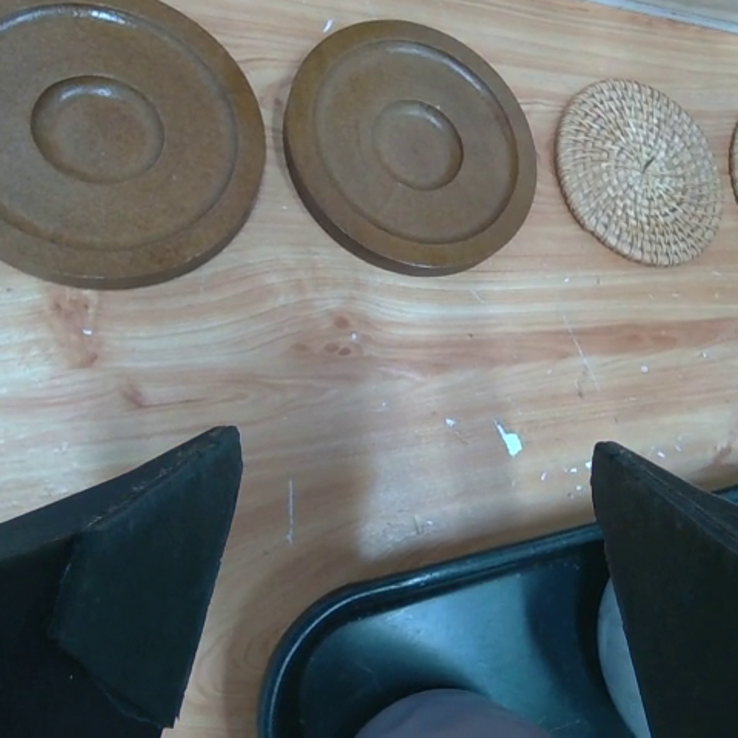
Measured left/right from the fingertips, the woven coaster at (638, 172) sits 10.5 cm to the right.
As far as I can tell, the black tray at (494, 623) is 23.0 cm from the camera.
Taken left-right from the claw, the black tray is located 3.1 cm to the right.
The forward distance from the fingertips along the tool axis to the woven coaster at (638, 172) is 18.4 cm.
